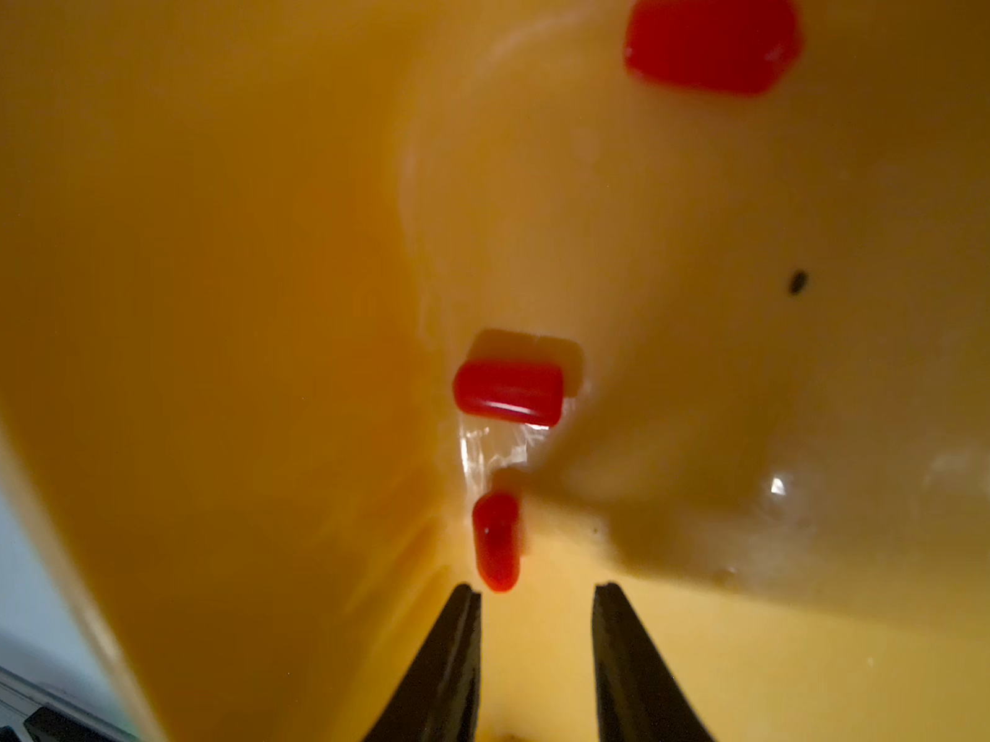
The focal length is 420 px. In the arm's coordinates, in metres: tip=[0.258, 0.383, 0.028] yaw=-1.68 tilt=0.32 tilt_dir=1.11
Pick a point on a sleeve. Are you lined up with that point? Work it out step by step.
Sleeve: at (498, 540)
Going straight down, the gripper lands at: (549, 552)
Offset right in the image: about -0.011 m
Offset up in the image: about 0.008 m
Image right, in the arm's axes = (cos(yaw), sin(yaw)) = (cos(-1.68), sin(-1.68)) = (-0.109, -0.994)
Image up, in the arm's axes = (-sin(yaw), cos(yaw)) = (0.994, -0.109)
Move = offset right * image right + offset up * image up = -0.011 * (-0.109, -0.994) + 0.008 * (0.994, -0.109) = (0.009, 0.010) m
Goal = tip + move = (0.258, 0.383) + (0.009, 0.010) = (0.267, 0.393) m
Length of the move = sqrt(0.009^2 + 0.010^2) = 0.013 m
Lined up (within 0.02 m)? 0.013 < 0.02, so yes
